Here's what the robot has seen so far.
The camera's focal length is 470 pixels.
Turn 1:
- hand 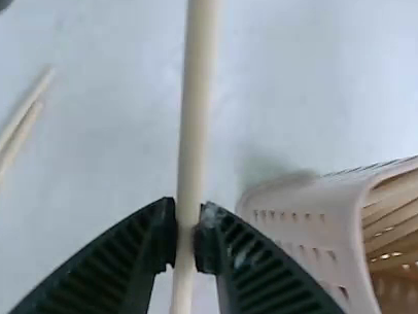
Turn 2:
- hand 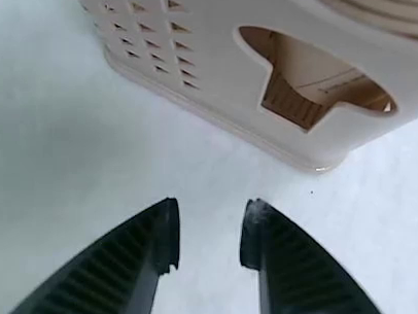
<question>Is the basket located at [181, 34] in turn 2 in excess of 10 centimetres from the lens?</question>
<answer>yes</answer>
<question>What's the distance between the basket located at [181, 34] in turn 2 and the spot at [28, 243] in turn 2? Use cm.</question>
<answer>14.5</answer>
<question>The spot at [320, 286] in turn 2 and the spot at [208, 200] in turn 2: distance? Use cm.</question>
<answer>14.5</answer>
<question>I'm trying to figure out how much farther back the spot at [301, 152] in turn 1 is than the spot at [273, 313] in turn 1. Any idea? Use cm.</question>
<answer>25.9</answer>
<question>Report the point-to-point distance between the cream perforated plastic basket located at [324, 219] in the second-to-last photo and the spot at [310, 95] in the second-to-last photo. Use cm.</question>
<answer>18.6</answer>
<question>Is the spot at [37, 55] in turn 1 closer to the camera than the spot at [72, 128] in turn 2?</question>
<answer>no</answer>
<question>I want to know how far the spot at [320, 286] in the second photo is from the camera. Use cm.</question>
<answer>10.0</answer>
